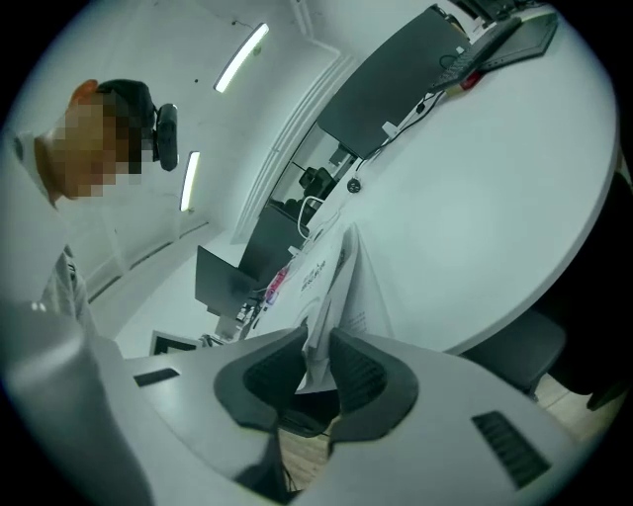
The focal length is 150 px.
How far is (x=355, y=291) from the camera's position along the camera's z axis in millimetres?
157

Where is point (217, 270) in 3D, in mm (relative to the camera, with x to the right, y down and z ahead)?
(-533, 89, 697)

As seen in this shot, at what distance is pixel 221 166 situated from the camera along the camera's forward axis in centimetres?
274.6

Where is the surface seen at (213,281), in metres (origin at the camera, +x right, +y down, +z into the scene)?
(-0.613, 0.162, 0.760)

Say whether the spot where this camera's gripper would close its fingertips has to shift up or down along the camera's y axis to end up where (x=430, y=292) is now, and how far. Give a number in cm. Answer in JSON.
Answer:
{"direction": "up", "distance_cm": 2.5}

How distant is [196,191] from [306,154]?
2670 mm

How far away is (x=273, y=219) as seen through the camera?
25.35 inches

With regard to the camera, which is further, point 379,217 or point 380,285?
point 379,217

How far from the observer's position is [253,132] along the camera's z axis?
7.821 ft

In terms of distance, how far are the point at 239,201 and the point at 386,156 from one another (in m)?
3.70

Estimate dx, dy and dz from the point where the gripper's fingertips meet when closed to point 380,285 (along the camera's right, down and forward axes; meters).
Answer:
(0.068, -0.021, 0.035)

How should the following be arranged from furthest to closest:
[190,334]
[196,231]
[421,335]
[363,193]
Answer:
1. [196,231]
2. [190,334]
3. [363,193]
4. [421,335]

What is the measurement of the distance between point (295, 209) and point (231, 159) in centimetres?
259.9

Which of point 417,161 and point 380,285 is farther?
point 417,161

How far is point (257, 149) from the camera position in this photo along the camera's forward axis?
2592mm

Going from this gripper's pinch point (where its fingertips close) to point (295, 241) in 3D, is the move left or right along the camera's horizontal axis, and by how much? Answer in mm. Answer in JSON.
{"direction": "left", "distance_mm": 103}

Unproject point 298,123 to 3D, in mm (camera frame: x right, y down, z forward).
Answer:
(-390, -2494, 2314)

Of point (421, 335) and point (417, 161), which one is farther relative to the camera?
point (417, 161)

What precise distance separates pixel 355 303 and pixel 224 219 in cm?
436.5

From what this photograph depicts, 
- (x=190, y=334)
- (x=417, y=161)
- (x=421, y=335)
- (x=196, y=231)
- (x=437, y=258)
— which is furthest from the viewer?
(x=196, y=231)

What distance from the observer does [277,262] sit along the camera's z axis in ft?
2.57

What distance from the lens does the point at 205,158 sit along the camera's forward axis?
7.709ft

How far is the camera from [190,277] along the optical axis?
8.062ft

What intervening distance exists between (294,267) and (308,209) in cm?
120.8

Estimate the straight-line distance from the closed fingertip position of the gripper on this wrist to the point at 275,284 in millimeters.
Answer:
639

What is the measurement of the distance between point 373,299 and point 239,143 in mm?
3718

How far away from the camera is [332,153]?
9.551ft
